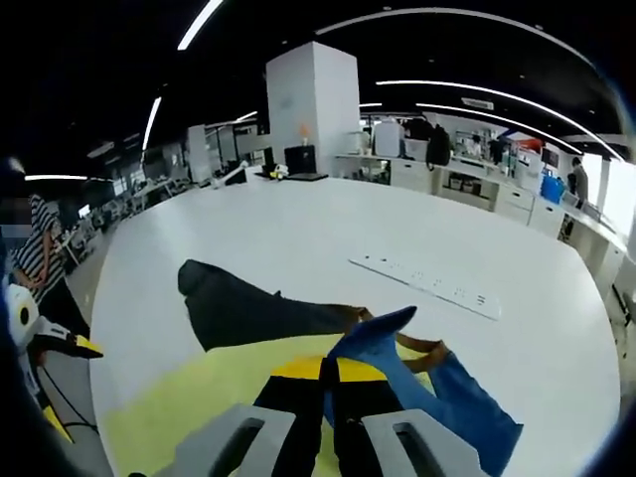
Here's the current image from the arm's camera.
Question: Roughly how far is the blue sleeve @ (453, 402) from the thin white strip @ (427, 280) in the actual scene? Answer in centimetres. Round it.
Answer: 22 centimetres

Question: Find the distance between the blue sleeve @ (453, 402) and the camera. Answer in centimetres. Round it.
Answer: The camera is 16 centimetres from the blue sleeve @ (453, 402).

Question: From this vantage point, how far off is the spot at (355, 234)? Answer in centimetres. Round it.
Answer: Depth: 50 centimetres.

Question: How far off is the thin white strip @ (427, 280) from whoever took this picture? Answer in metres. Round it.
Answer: Somewhere near 0.34 metres.

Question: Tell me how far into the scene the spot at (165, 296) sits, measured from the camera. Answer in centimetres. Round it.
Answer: Looks like 33 centimetres.

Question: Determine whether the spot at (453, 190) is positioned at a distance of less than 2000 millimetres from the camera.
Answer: no

